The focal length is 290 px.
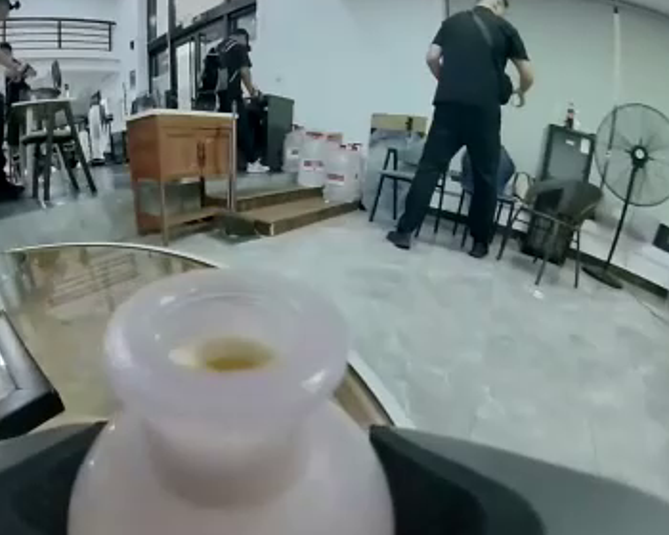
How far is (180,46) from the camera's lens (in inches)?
164.66

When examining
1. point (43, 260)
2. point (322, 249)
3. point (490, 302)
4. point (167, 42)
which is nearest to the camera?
point (43, 260)

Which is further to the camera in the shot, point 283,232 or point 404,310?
point 283,232

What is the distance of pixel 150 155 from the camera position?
1.269 m

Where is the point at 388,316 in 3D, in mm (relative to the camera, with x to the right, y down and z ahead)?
(211, 182, 1128)

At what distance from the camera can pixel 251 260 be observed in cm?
141.5

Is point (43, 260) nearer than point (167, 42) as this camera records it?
Yes

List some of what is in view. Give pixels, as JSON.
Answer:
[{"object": "container", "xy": [228, 514]}]

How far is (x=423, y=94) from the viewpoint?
9.513 ft

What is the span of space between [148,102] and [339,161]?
15.255 ft

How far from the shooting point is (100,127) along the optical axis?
452.6cm

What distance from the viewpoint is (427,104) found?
2.919 metres

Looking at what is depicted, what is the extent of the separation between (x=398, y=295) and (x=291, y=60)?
11.368 feet

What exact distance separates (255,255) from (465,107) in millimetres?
1496

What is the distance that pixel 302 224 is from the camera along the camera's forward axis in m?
2.115

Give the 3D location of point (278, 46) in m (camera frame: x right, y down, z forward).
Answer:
(-0.542, -2.905, 3.293)

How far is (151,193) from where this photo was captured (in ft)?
4.890

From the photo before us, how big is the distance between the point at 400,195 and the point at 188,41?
4857 mm
